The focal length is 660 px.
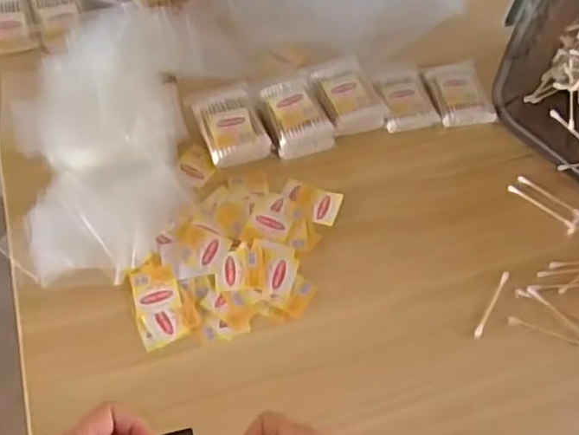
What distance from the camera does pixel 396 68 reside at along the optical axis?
2.451ft

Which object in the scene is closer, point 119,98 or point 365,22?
point 119,98

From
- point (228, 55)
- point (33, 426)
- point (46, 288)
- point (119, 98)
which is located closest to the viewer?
point (33, 426)

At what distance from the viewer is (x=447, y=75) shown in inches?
28.73

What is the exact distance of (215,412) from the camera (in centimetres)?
52.4

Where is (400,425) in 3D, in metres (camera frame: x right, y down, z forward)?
(0.087, 0.164, 0.522)

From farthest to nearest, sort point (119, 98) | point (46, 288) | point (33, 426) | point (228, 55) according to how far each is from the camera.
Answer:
point (228, 55), point (119, 98), point (46, 288), point (33, 426)

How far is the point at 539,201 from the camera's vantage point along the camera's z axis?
2.158 feet

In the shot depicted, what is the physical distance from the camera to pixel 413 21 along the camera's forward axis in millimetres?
779

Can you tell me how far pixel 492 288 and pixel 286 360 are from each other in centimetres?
19.9

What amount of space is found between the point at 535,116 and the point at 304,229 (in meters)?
0.29

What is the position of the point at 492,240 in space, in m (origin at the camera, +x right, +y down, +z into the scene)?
(0.194, 0.022, 0.635)

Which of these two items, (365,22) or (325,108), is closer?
(325,108)

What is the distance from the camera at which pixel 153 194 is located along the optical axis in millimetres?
625

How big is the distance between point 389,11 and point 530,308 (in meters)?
0.38

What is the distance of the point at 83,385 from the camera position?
533mm

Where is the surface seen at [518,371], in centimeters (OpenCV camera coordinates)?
(19.3, 12.9, 56.0)

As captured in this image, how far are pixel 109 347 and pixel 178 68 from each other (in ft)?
1.03

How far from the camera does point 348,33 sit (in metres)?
0.77

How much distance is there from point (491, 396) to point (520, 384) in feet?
0.09

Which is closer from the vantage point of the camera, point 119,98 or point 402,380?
point 402,380

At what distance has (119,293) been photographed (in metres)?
0.58

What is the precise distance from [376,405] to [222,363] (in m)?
0.13
